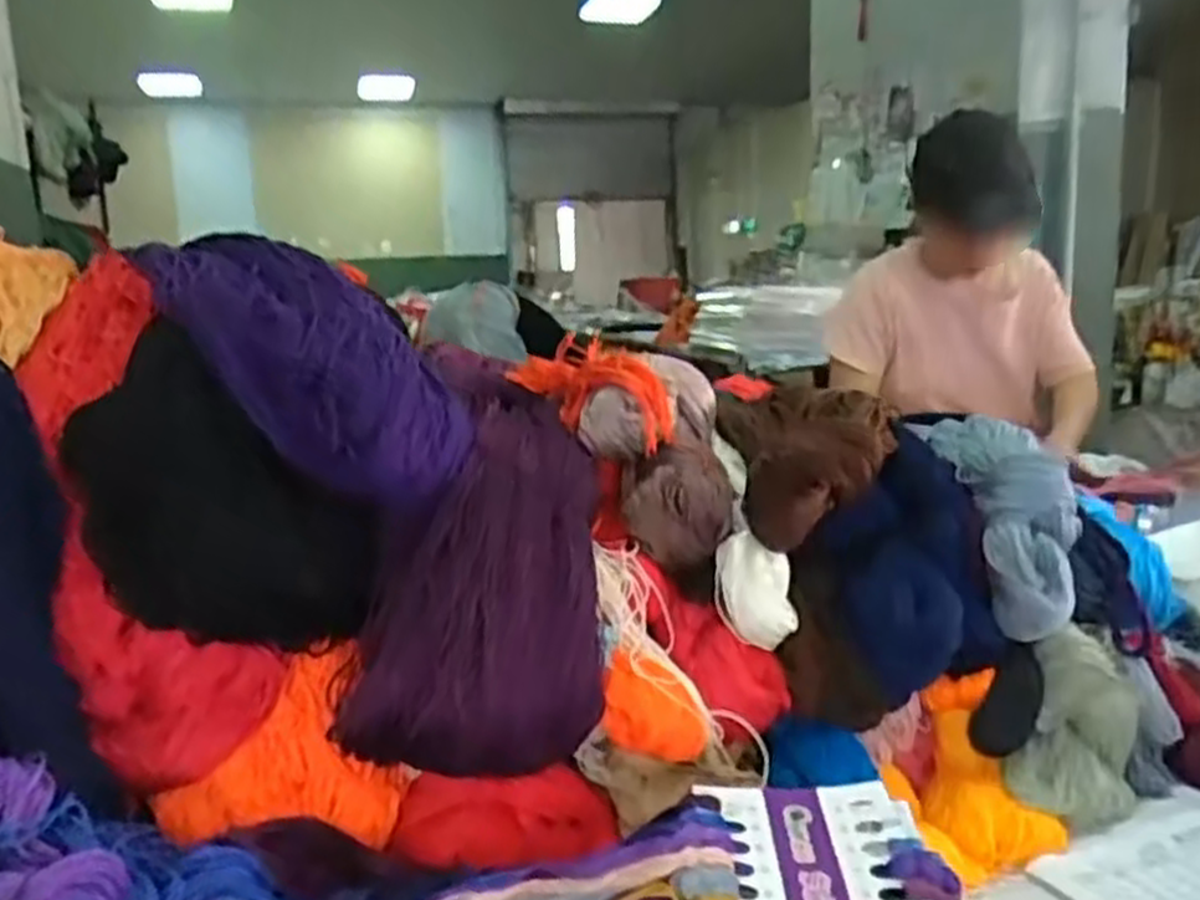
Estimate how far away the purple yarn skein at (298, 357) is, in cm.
54.8
